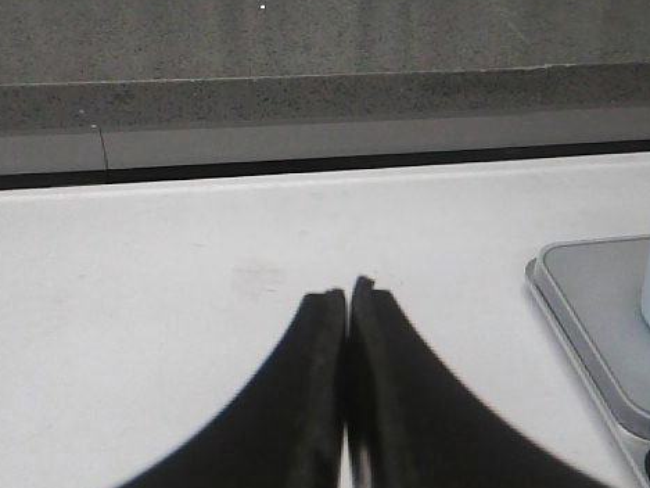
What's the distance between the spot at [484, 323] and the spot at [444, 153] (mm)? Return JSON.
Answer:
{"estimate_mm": 210}
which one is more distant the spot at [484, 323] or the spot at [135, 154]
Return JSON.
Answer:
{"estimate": "spot at [135, 154]"}
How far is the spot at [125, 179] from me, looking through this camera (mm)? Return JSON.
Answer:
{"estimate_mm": 598}
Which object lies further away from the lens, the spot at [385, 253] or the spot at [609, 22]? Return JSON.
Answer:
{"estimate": "spot at [609, 22]"}
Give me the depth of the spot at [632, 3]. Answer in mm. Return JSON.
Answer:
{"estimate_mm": 675}
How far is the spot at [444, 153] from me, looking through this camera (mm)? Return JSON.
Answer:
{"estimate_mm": 622}
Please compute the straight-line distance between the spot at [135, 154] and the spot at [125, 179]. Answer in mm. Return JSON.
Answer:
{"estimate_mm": 28}
